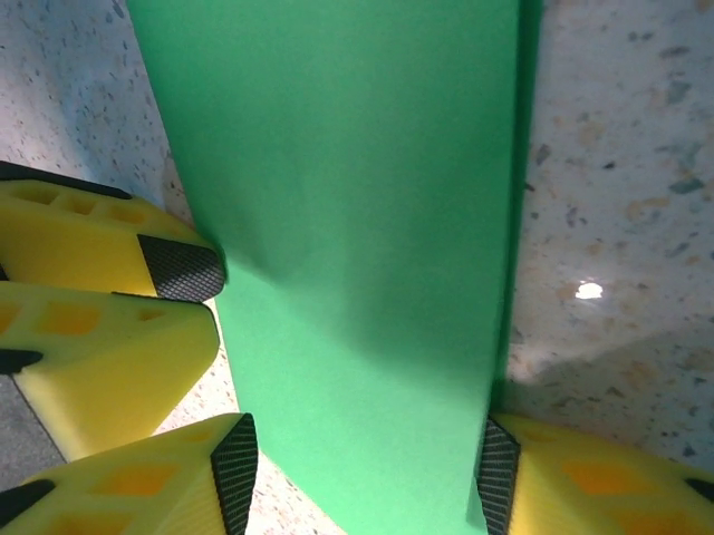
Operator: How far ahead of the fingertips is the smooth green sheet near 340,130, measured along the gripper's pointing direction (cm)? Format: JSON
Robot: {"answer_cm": 1.8}
